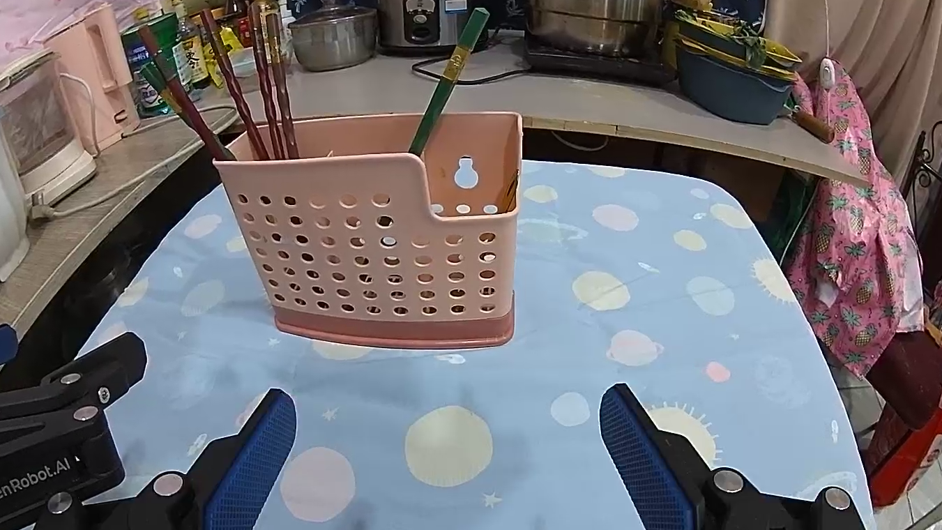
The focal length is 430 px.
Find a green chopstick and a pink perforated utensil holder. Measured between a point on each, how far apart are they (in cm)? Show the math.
Green chopstick: at (480, 17), depth ≈ 17.3 cm
Pink perforated utensil holder: at (375, 243), depth ≈ 25.1 cm
Offset in the image plane ≈ 11.5 cm
Depth offset = 25.1 - 17.3 = 7.8 cm
Distance = √(offset in the image plane² + depth offset²) = √(11.5² + 7.8²) = 13.9 cm
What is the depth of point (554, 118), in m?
0.541
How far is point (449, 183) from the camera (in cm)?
28.7
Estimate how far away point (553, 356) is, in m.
0.290
